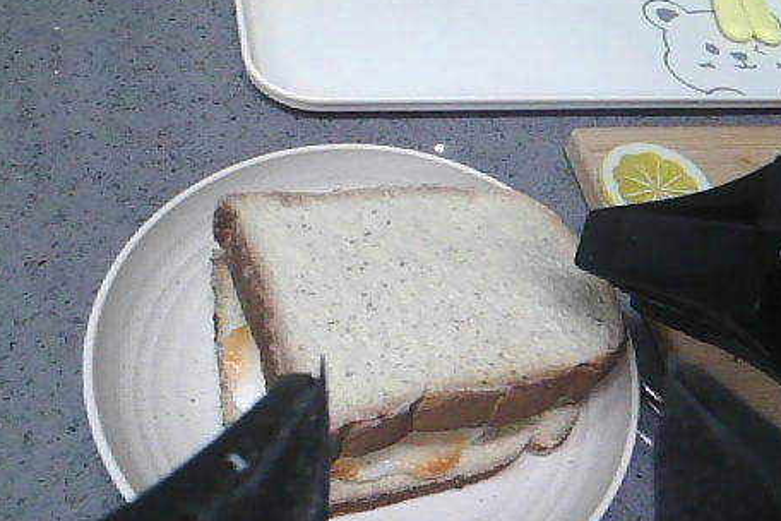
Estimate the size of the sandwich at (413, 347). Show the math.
Actual size ~ 14.5 cm
Edge pixels: (217, 356), (623, 338)
Size in pixels = sqrt((623 - 217)**2 + (356 - 338)**2) = 406 px
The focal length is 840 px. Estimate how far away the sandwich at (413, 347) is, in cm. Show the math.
Depth = focal length * actual size / size in pixels = 840 * 14.5 / 406 = 30.0 cm
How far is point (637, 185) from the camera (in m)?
0.405
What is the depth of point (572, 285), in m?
0.325
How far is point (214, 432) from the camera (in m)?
0.292
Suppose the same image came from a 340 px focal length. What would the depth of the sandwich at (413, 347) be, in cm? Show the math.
Depth = focal length * actual size / size in pixels = 340 * 14.5 / 406 = 12.1 cm
